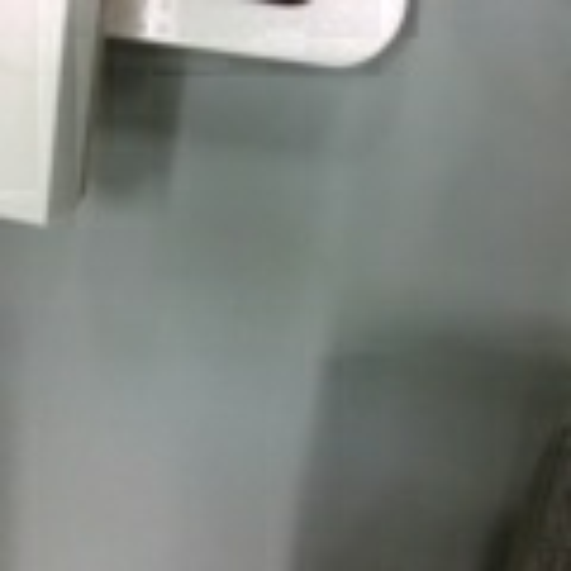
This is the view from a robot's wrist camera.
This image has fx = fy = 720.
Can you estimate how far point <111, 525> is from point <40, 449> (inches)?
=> 1.7in
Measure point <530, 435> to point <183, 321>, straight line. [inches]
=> 5.6in
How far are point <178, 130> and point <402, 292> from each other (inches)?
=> 3.8in
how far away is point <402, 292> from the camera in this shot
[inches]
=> 10.4in
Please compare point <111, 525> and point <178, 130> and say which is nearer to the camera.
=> Point <178, 130>
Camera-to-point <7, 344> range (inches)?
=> 10.7in
